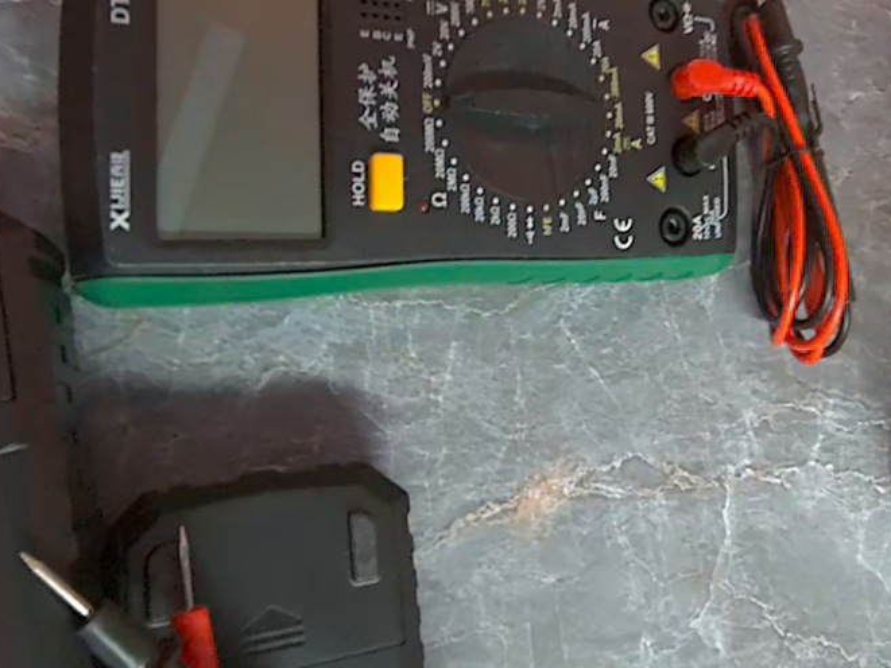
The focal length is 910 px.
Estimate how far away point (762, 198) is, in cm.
28.1
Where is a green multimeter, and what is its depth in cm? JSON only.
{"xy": [351, 104], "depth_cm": 21.0}
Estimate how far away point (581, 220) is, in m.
0.233
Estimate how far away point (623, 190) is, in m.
0.239
